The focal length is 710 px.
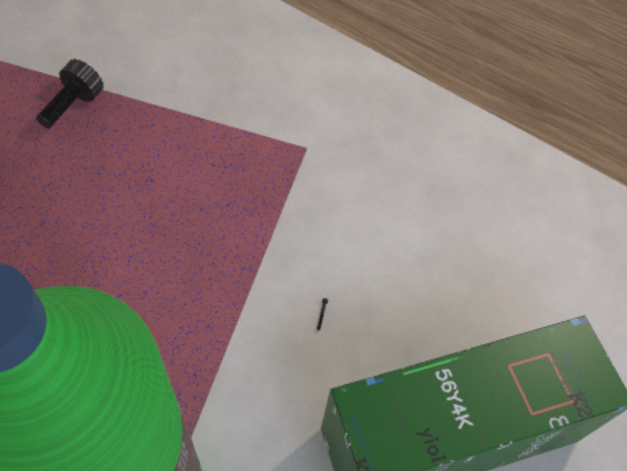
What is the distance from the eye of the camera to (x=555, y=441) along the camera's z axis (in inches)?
18.70

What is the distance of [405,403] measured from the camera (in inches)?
16.75

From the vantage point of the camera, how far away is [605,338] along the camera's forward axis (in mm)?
555

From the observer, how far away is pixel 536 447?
47.0 centimetres

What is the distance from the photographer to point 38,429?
0.24 m

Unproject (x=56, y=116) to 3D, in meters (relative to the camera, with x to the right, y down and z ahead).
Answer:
(-0.226, -0.104, 0.604)

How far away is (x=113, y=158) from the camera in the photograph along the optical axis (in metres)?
0.61

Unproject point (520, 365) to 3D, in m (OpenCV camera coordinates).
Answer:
(0.124, 0.078, 0.441)

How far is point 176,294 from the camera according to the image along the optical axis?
1.806 feet

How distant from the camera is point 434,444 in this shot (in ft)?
1.36
